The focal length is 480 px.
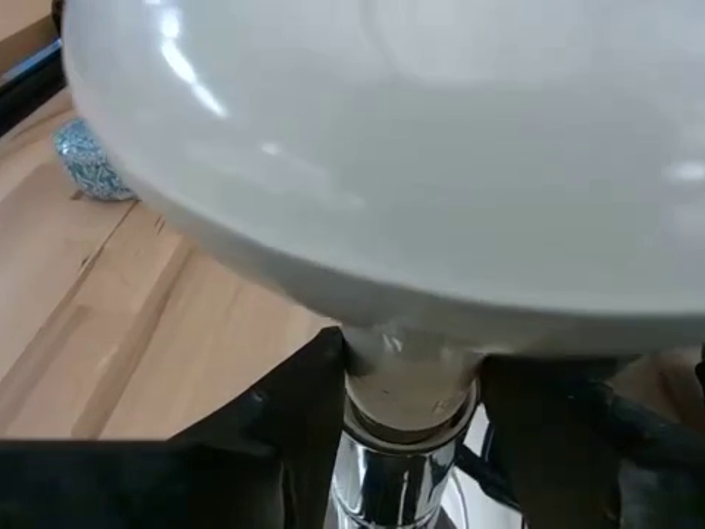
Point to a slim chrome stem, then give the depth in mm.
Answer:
(391, 478), 115 mm

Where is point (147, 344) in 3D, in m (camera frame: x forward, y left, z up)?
(0.237, 0.102, -0.040)

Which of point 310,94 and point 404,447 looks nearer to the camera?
point 310,94

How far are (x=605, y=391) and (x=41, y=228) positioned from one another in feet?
1.06

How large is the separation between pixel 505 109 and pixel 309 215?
0.090 ft

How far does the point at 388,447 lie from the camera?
0.351 feet

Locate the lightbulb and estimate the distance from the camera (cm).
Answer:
(472, 163), 5.6 cm

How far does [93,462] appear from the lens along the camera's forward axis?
0.04 meters

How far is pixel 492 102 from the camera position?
5.8 cm

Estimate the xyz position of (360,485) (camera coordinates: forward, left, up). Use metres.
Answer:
(0.123, -0.002, -0.057)

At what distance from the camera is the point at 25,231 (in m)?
0.29

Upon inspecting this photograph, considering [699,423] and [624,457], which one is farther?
[699,423]

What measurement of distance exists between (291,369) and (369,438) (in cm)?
3.5

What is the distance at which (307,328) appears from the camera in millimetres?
250

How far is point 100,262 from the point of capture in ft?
0.91

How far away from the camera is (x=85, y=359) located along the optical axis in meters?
0.23

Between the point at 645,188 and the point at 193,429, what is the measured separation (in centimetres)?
6.4

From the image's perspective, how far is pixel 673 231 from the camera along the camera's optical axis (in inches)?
2.11

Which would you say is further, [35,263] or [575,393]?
[35,263]
